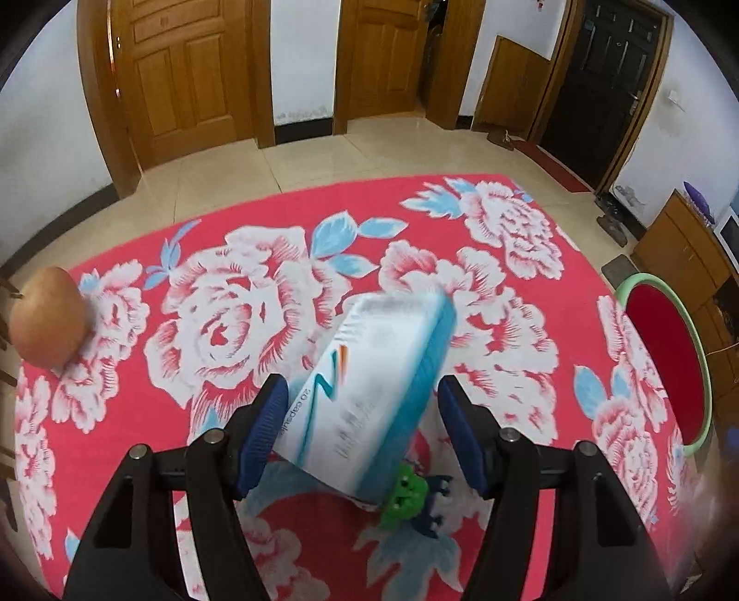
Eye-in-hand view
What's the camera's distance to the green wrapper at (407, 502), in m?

about 0.091 meters

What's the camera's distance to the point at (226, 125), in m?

about 1.296 meters

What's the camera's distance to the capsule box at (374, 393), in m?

about 0.103 meters

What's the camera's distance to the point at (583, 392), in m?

about 0.140 meters

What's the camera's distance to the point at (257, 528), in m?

about 0.091 meters

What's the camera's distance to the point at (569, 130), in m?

about 1.674 meters

